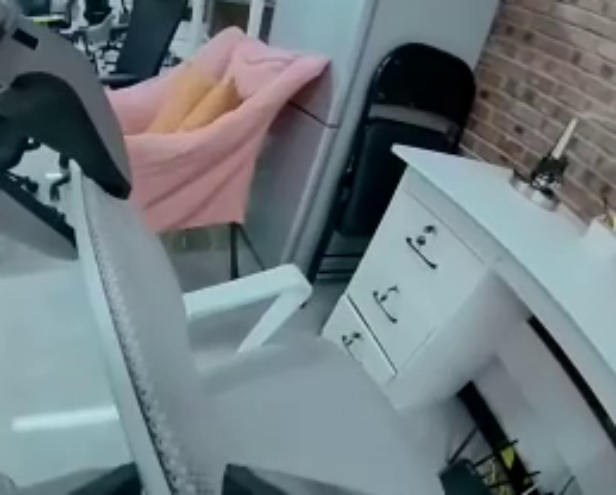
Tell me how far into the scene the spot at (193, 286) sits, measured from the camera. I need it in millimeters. 1317 mm
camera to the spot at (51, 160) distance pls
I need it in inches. 67.4 in
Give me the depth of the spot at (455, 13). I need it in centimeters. 103.8 cm
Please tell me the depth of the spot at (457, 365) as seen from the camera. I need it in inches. 42.4 in
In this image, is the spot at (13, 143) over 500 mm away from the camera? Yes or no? Yes
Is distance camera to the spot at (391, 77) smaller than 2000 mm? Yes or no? Yes
